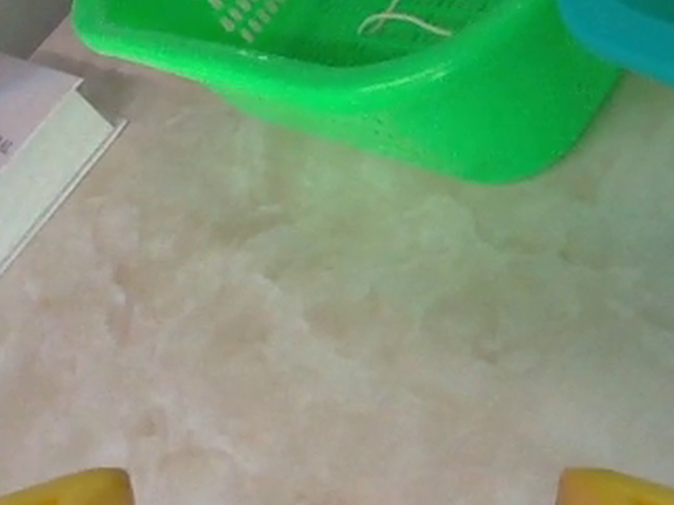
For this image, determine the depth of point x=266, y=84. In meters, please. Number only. 0.254
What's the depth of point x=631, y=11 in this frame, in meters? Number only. 0.179
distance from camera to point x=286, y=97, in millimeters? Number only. 250
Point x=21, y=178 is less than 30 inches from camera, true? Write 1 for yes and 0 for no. 1
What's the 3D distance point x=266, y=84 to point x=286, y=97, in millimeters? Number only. 9
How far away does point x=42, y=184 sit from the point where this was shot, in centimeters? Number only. 46.1
